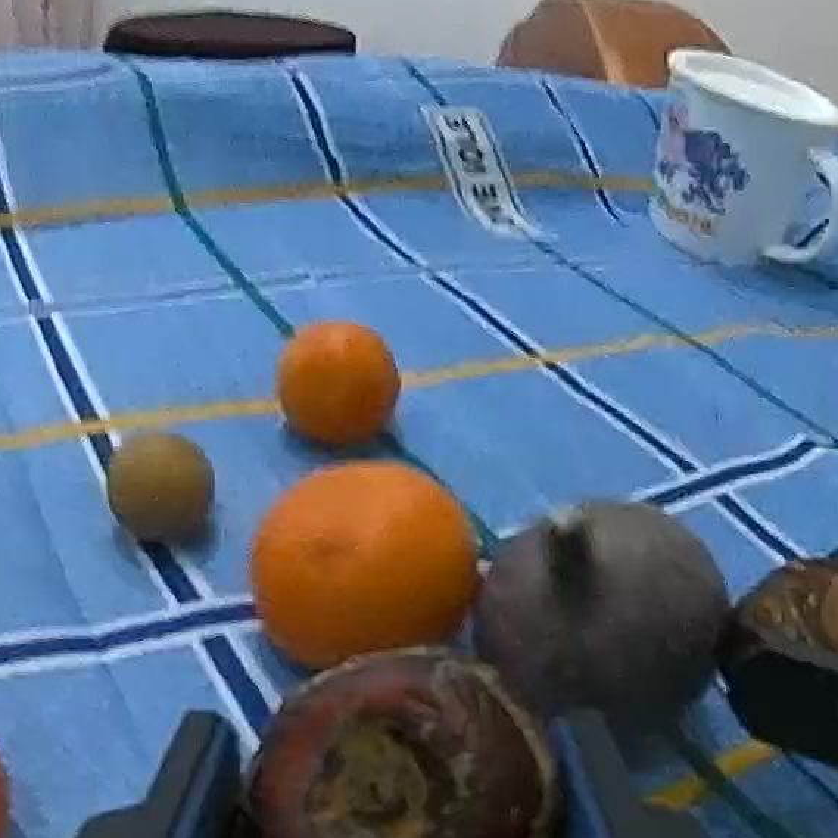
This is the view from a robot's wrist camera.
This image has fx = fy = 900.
### If the small brown fruit at pixel 159,485 and the white mug were both pushed leftward across the camera's view, which of the small brown fruit at pixel 159,485 or the white mug would be in the lead? Answer in JSON.
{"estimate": "the small brown fruit"}

### To slide the white mug away from the small brown fruit at pixel 159,485, which way should I push it, left or right, from the camera's view? Answer in JSON.
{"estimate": "right"}

### If the brown streaked fruit at pixel 822,613 and the grey-purple fruit at pixel 601,606 were packed into a tray keeping their left-to-right order from the photo, which end would the brown streaked fruit at pixel 822,613 go in, left or right? Answer in JSON.
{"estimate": "right"}

### Assuming identical actual sizes, which would cover fewer pixels: the small brown fruit at pixel 159,485 or the dark brown round fruit at pixel 395,804? Answer in JSON.
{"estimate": "the small brown fruit"}

### When painting this scene from back to front, would the small brown fruit at pixel 159,485 be painted before the white mug? Answer in JSON.
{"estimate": "no"}

### One statement says the grey-purple fruit at pixel 601,606 is right of the image centre; another says it is left. Which should be accepted, the second or the first? Answer in JSON.
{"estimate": "the first"}

